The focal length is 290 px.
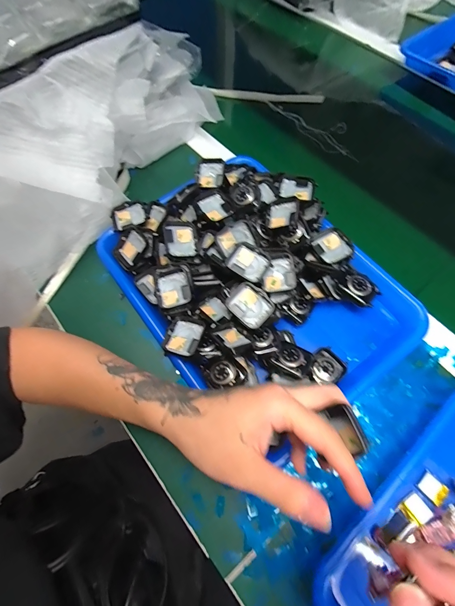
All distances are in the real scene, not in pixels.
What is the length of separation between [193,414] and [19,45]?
404 millimetres

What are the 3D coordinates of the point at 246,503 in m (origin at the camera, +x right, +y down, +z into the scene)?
(0.018, 0.190, 0.273)

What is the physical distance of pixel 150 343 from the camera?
0.34 m

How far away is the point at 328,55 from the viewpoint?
64.9 centimetres

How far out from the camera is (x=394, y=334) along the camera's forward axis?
31.5cm

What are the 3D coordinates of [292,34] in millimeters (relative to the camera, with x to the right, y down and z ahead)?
(154, -639, 688)

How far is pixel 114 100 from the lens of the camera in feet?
1.09

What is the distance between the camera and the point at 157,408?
216 mm

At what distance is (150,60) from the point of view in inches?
14.92

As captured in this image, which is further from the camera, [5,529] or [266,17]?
[266,17]

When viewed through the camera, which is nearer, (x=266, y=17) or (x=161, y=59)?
(x=161, y=59)

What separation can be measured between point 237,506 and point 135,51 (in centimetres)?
51.2

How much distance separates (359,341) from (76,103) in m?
0.41

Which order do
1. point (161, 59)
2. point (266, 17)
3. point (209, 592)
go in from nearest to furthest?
1. point (209, 592)
2. point (161, 59)
3. point (266, 17)

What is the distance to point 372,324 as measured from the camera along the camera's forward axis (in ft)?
1.07

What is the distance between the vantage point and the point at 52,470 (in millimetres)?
419

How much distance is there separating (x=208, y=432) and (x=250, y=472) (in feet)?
0.12

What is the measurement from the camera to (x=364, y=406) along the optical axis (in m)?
0.30

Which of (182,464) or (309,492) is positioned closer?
(309,492)

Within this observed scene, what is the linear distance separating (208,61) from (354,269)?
874 mm

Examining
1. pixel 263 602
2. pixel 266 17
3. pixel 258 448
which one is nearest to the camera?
pixel 258 448

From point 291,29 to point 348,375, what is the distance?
0.81 m

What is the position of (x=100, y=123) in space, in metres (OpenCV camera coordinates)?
(-0.142, -0.201, 0.325)
